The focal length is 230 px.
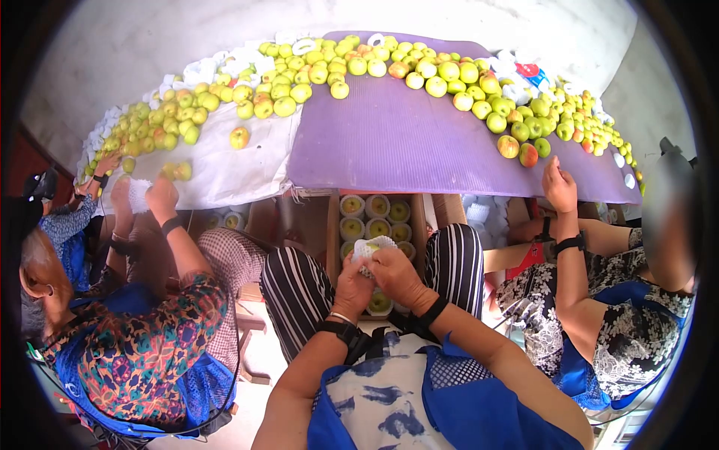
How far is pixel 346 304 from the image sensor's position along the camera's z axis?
40.1 cm

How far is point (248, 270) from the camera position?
1.716ft

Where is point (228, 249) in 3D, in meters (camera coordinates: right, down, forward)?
(-0.266, 0.058, 0.441)

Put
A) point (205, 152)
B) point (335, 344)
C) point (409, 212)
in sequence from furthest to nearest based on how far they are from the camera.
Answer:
point (409, 212) → point (205, 152) → point (335, 344)

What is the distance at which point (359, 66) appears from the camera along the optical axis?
0.626 meters

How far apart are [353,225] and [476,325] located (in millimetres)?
500

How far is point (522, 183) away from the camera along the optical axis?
0.479 meters

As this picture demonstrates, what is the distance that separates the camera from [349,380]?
0.269 metres

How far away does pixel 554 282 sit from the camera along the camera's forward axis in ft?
1.176

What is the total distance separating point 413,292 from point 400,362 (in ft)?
0.425

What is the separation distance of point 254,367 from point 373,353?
0.675m

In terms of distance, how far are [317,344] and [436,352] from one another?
192 millimetres

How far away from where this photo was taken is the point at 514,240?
673mm

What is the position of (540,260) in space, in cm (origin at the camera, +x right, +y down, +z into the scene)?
(67.8, 13.5, 61.5)

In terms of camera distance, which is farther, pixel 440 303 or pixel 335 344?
pixel 440 303

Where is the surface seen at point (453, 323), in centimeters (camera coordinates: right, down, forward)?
(16.9, 16.8, 33.2)

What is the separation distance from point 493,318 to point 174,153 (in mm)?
1363

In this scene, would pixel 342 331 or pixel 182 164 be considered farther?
pixel 182 164

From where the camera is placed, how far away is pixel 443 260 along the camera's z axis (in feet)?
1.403

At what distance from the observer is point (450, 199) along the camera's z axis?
714 mm

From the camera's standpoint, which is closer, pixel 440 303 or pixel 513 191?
pixel 440 303

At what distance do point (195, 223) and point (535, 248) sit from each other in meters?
1.318

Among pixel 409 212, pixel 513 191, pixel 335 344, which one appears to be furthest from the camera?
pixel 409 212
